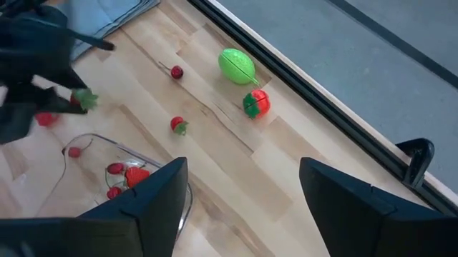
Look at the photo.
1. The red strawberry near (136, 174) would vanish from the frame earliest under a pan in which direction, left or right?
right
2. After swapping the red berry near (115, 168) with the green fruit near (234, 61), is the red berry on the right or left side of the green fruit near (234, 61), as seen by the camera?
right
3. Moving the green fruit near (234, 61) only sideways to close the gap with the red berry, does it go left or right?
left
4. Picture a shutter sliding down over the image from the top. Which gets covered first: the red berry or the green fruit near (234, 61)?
the green fruit
